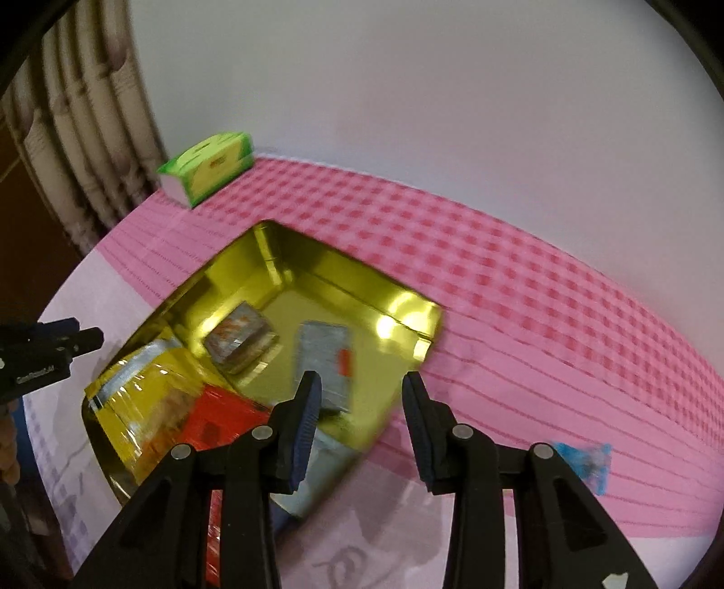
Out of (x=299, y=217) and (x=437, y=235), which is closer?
(x=437, y=235)

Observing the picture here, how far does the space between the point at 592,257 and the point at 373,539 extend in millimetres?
356

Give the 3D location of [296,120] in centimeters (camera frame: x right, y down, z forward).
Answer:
(-9.7, -27.4, 33.6)

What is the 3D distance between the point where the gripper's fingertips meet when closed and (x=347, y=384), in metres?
0.035

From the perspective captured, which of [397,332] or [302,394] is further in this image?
[397,332]

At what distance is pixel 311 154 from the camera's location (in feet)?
1.225

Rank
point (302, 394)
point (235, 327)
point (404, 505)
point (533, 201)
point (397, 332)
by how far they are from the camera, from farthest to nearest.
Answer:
1. point (533, 201)
2. point (397, 332)
3. point (235, 327)
4. point (404, 505)
5. point (302, 394)

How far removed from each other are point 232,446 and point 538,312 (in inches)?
9.89

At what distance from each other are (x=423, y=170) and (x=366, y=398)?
0.885 ft

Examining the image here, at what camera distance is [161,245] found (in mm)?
286

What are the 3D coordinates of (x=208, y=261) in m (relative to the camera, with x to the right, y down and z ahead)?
(-0.120, -0.035, 0.192)

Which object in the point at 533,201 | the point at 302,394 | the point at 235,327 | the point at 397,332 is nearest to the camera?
the point at 302,394

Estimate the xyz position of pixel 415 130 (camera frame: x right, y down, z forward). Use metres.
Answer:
(0.061, -0.203, 0.270)

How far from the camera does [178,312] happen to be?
7.26 inches

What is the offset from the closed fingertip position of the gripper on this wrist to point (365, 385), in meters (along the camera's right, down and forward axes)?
(0.001, 0.018, 0.058)

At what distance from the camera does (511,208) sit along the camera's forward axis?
0.900ft

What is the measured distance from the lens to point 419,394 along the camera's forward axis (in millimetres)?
97

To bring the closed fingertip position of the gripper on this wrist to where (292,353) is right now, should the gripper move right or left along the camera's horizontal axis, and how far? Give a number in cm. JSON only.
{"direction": "left", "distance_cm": 5.3}

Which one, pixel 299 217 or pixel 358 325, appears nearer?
pixel 358 325

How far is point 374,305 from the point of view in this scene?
0.215 meters

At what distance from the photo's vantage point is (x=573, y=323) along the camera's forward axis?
0.209 meters

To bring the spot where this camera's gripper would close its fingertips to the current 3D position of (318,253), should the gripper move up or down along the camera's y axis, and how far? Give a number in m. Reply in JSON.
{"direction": "up", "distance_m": 0.077}

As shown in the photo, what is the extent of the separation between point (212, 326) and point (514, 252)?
0.304m

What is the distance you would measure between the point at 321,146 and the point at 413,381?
0.369m

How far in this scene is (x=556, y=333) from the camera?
0.205 metres

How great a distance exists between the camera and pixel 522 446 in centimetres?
15.4

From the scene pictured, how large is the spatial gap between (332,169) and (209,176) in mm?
180
